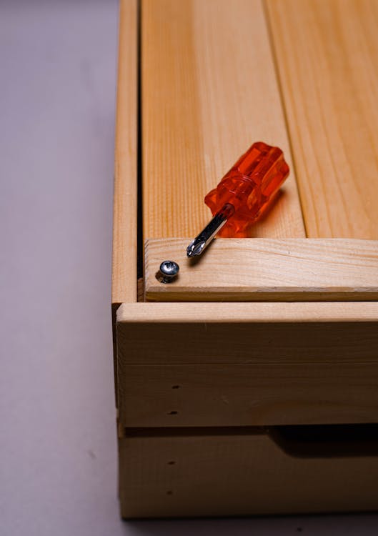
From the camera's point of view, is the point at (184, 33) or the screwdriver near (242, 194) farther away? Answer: the point at (184, 33)
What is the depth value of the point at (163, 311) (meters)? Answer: 0.531 m
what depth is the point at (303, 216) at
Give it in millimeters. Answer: 615 mm
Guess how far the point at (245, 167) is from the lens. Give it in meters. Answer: 0.600 m
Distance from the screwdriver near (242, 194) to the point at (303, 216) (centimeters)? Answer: 4.9 cm
